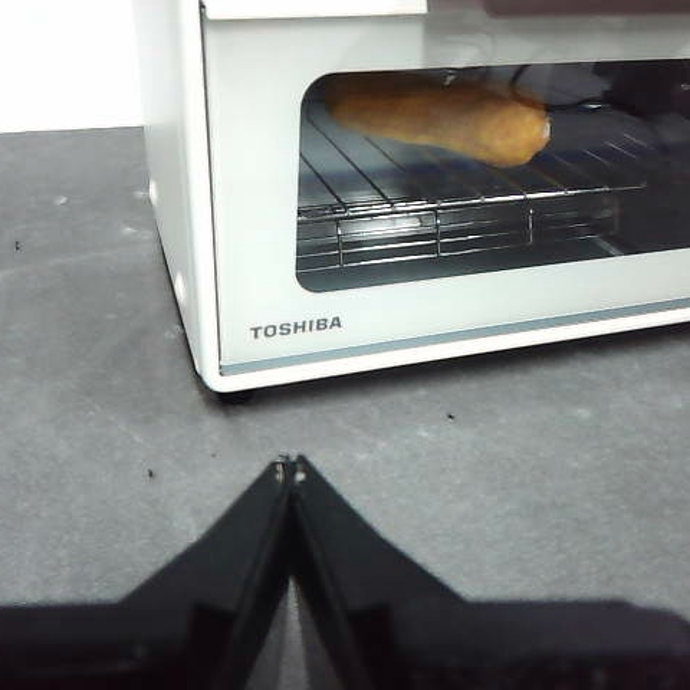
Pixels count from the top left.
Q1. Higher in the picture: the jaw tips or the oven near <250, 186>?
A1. the oven near <250, 186>

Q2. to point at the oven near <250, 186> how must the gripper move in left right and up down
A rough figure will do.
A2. left 2 cm, up 4 cm

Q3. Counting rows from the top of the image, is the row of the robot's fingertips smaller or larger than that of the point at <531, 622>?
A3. smaller

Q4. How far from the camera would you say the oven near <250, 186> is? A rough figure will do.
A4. approx. 24 cm

